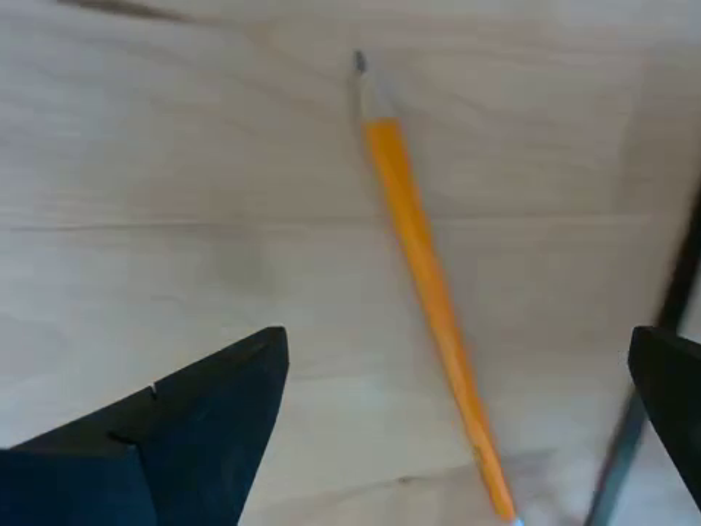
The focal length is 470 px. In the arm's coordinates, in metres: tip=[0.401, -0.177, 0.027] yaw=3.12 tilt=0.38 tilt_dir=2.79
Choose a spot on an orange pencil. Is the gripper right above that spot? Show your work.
Orange pencil: at (422, 278)
Where the gripper would land: (409, 290)
Offset right in the picture: about 0.004 m
Offset up in the picture: about 0.004 m
Picture right, in the arm's axes = (cos(yaw), sin(yaw)) = (cos(3.12), sin(3.12)) = (-1.000, 0.022)
Picture up, in the arm's axes = (-sin(yaw), cos(yaw)) = (-0.022, -1.000)
Move = offset right * picture right + offset up * picture up = 0.004 * (-1.000, 0.022) + 0.004 * (-0.022, -1.000) = (-0.004, -0.004) m
Target = tip + move = (0.401, -0.177) + (-0.004, -0.004) = (0.397, -0.181) m
Length of the move = sqrt((-0.004)^2 + (-0.004)^2) = 0.006 m
Lined up (within 0.02 m)? 0.006 < 0.02, so yes
